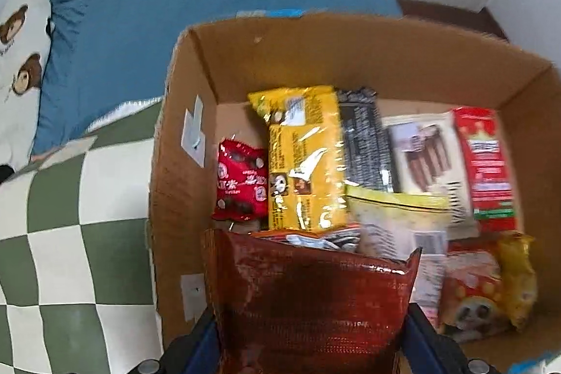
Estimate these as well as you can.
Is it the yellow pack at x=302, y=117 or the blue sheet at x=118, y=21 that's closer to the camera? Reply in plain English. Comparing the yellow pack at x=302, y=117 with the blue sheet at x=118, y=21, the nearer to the camera is the yellow pack.
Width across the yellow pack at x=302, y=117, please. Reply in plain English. To fit around the yellow pack at x=302, y=117, the fingers should spread 5.6 cm.
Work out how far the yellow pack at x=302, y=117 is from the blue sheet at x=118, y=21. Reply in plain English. In the real scene, the yellow pack at x=302, y=117 and the blue sheet at x=118, y=21 are separated by 95.6 cm, point to point.
